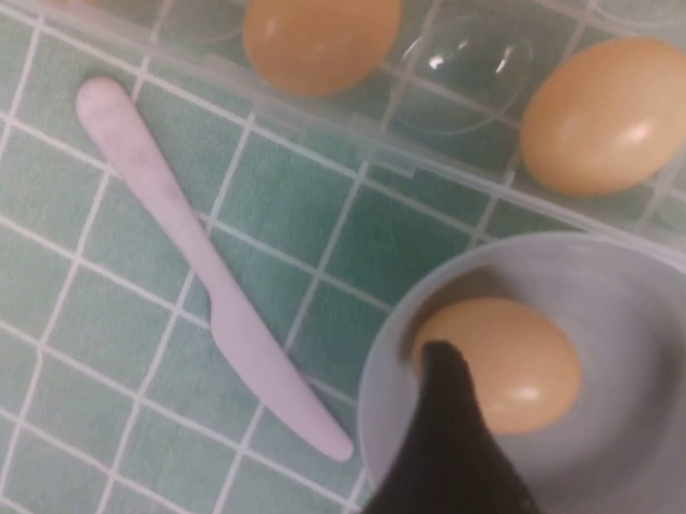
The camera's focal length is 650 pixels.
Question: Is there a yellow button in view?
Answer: no

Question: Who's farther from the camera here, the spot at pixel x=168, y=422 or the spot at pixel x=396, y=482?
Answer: the spot at pixel x=168, y=422

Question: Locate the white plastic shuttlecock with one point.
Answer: not visible

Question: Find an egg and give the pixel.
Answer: x=525, y=363

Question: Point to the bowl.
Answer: x=632, y=320

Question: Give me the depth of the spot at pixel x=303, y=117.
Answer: 9.5 inches

